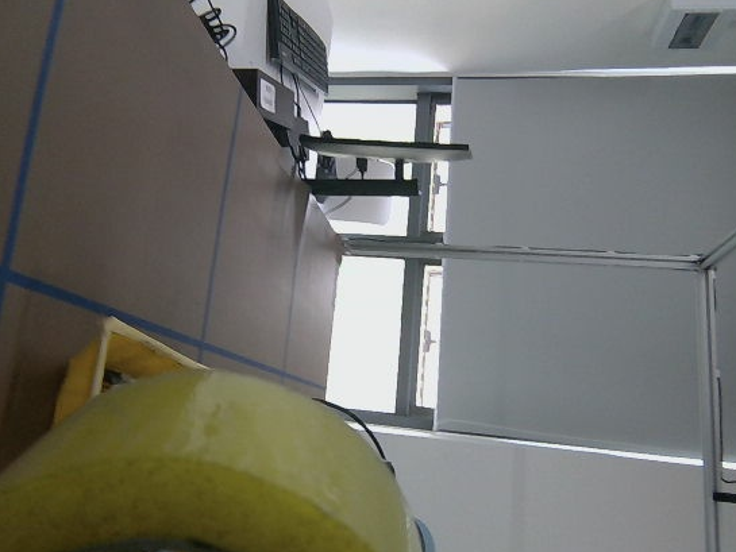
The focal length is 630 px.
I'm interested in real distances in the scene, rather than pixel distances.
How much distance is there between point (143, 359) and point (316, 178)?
0.847 metres

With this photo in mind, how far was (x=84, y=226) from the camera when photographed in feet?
1.947

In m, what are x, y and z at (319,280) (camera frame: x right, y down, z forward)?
(-0.115, 0.010, 1.471)

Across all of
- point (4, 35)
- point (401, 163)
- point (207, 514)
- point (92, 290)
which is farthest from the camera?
point (401, 163)

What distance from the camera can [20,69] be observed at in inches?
19.54

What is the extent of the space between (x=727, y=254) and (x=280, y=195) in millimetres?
1023

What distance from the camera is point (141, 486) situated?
0.402 feet

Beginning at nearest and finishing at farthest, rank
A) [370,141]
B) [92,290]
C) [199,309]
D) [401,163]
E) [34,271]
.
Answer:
[34,271] < [92,290] < [199,309] < [370,141] < [401,163]

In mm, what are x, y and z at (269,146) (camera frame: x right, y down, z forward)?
(-171, -224, 1079)

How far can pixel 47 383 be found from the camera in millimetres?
554

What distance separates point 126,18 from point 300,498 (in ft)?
2.106

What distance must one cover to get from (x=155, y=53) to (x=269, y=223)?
44.2 centimetres

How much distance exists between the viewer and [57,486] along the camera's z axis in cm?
12.5

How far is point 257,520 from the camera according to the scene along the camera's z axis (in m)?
0.121

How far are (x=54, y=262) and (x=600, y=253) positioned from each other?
1.361m

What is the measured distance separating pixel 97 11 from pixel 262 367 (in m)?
0.684

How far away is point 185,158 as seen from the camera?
0.789 metres

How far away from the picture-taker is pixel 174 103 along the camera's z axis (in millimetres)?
751

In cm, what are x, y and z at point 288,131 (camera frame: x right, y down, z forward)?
(-16.3, -29.5, 127.5)

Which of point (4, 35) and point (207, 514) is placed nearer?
point (207, 514)

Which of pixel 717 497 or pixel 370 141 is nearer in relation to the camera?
pixel 370 141

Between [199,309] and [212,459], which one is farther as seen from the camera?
[199,309]

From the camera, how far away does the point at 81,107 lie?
57.6cm
